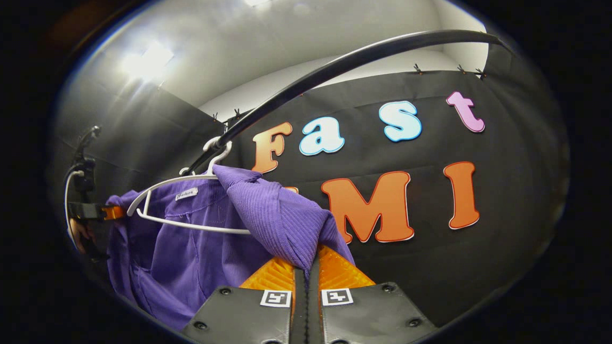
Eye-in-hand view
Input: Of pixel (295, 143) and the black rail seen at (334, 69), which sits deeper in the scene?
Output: pixel (295, 143)
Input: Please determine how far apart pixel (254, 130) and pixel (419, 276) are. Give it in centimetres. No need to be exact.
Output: approximately 141cm
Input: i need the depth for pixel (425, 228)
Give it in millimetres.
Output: approximately 544mm
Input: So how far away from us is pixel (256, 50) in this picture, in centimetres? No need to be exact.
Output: approximately 142cm
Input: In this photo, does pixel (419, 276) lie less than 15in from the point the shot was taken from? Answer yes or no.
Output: no
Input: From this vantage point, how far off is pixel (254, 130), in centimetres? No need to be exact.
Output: approximately 119cm
